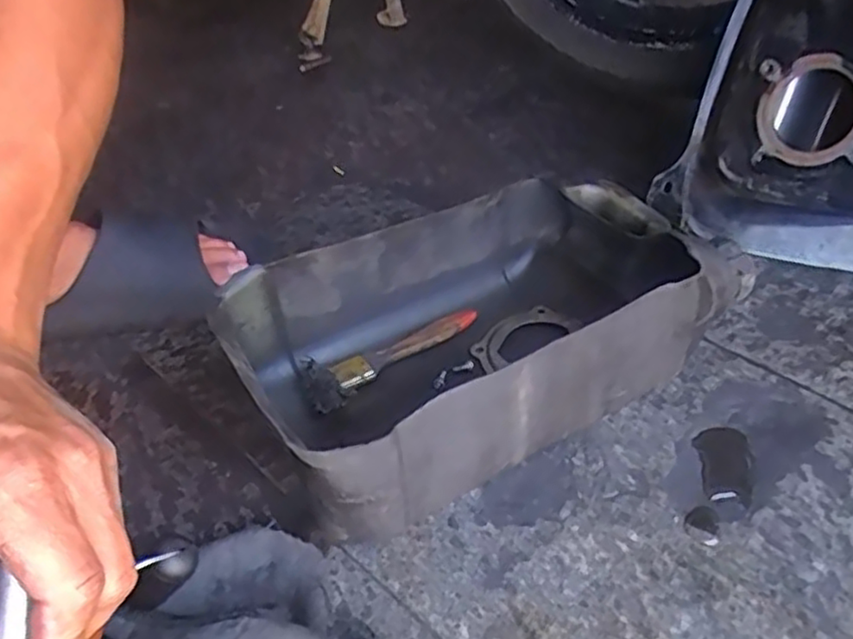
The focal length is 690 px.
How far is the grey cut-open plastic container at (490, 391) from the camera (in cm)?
47.2
